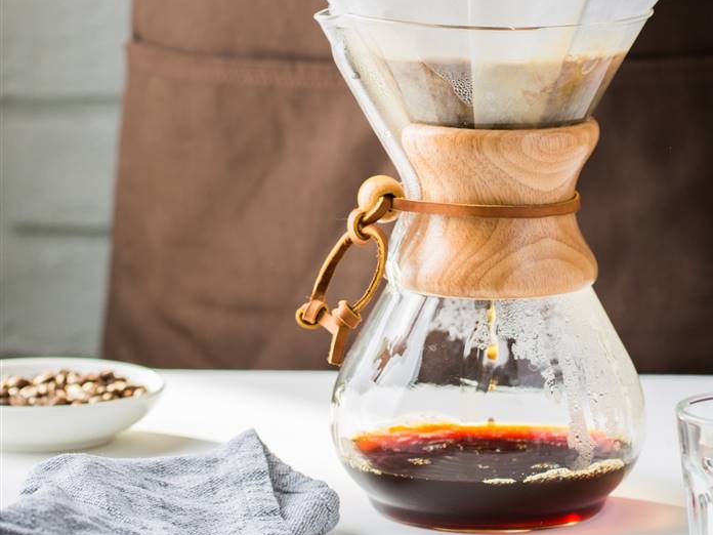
How long is the brewed coffee, measured along its longest visible side? [inches]
It measures roughly 4.4 inches.
what is distance of the chemex carafe at (481,229) to the camera
[inches]
Roughly 35.4 inches.
What size is the leather tie cord along its longest edge? [inches]
Roughly 5.1 inches at its longest.
